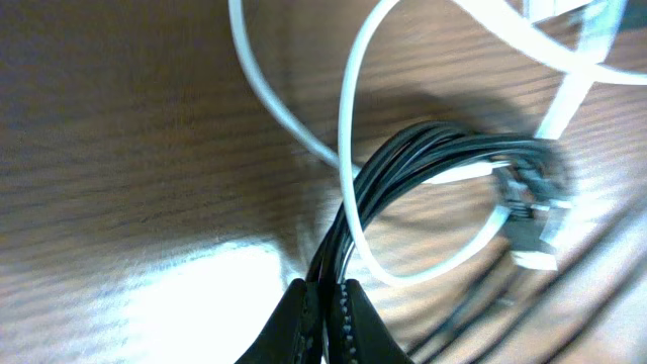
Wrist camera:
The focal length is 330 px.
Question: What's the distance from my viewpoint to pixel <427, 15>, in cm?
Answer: 9.4

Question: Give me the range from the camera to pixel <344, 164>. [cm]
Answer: 9.3

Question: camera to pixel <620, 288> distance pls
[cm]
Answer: 19.8

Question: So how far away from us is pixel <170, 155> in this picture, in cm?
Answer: 8.2

